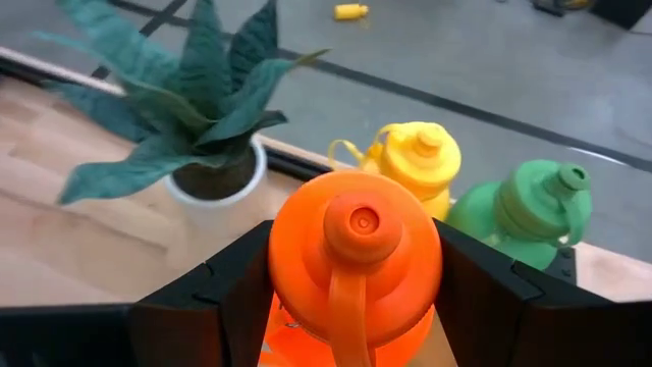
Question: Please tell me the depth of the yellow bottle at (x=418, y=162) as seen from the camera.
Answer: Depth: 0.6ft.

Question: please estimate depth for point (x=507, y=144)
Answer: Point (x=507, y=144) sits about 5.1ft away.

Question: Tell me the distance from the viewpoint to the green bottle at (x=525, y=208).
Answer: 0.6ft from the camera.

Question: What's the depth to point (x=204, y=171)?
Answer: I'd estimate 1.0ft.

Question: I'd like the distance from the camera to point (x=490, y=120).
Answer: 5.3ft or so.

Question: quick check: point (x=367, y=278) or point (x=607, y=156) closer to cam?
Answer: Should be point (x=367, y=278).

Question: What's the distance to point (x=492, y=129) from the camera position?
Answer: That's 5.2ft.

